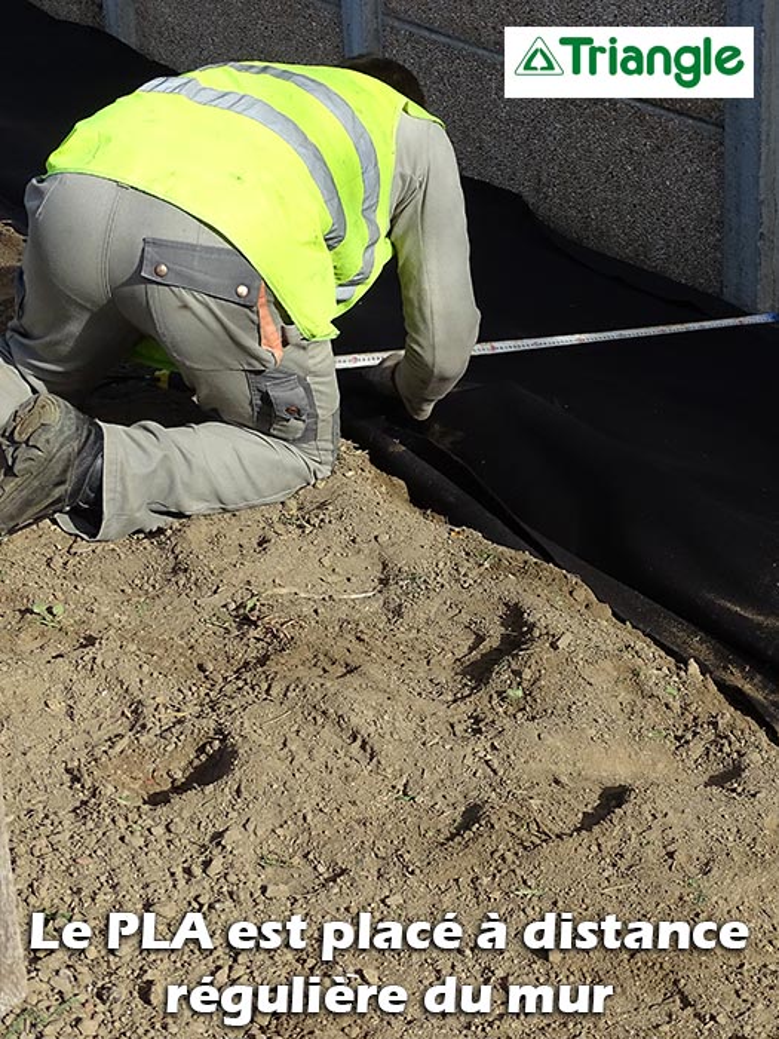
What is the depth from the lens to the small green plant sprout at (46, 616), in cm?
313.3
